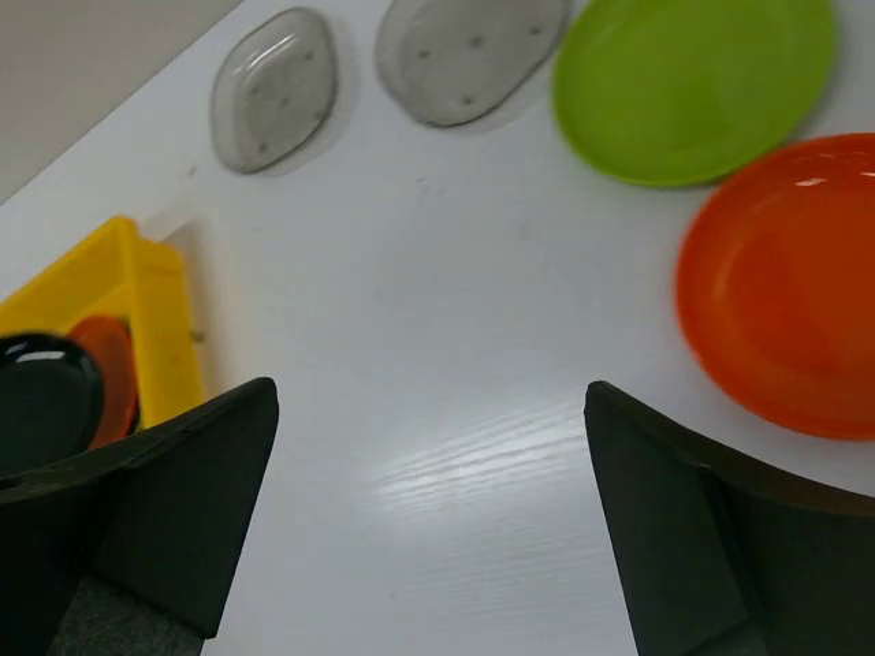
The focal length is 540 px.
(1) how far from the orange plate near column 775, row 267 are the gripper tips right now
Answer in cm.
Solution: 22.7
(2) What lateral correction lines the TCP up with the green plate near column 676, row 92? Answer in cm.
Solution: right: 13.9
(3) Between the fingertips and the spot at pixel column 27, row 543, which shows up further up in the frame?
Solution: the fingertips
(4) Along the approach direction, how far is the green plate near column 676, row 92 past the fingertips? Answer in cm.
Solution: 23.0
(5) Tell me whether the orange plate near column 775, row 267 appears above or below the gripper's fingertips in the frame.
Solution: above
